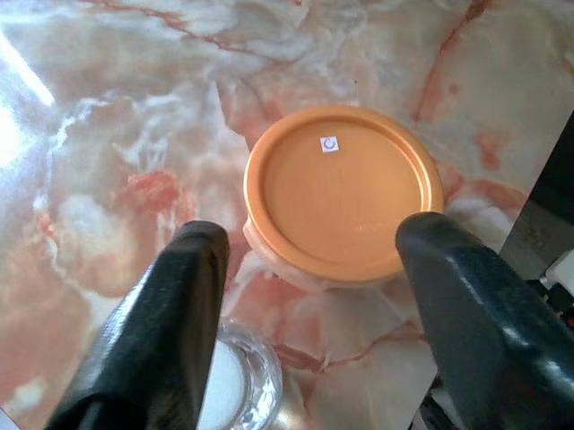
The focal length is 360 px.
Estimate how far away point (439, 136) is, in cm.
30.7
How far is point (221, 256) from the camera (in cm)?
8.8
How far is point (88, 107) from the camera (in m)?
0.299
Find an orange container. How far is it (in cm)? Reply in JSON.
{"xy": [343, 191], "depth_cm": 22.6}
